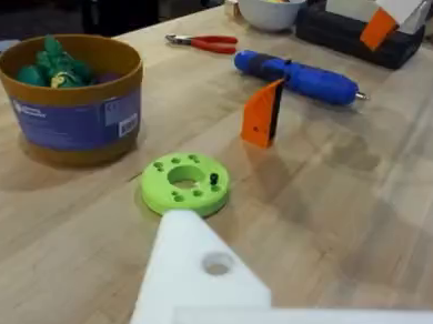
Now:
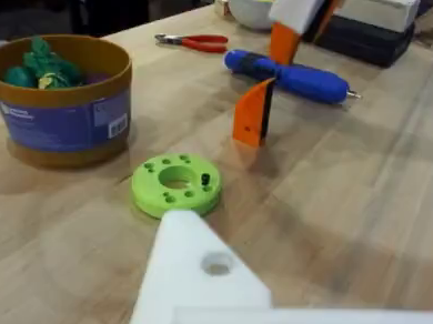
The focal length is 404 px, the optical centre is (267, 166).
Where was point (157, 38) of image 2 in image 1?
[167, 38]
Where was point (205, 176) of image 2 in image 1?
[214, 176]
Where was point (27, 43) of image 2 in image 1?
[40, 43]
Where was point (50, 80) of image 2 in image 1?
[62, 79]
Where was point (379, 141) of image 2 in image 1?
[387, 143]
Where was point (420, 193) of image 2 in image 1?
[428, 196]
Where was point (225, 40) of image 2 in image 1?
[235, 41]
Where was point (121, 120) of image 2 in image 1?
[131, 119]
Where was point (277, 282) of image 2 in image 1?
[283, 283]
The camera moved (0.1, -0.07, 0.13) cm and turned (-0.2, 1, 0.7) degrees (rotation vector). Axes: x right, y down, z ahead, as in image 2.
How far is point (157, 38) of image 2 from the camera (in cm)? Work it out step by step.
Match in image 1: (167, 38)
Lens distortion: small
Without the rotation = (167, 38) rotated by (0.2, -1, -0.7) degrees = (158, 37)
Parallax in x = 158 - 157 = 1 px, too small to triangulate
Depth by eye ≈ 74.6 cm
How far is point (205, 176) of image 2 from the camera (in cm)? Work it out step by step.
Match in image 1: (214, 176)
Lens distortion: small
Without the rotation = (214, 176) rotated by (0.2, -1, -0.7) degrees = (207, 175)
Parallax in x = 207 - 205 = 2 px, too small to triangulate
Depth by eye ≈ 40.6 cm
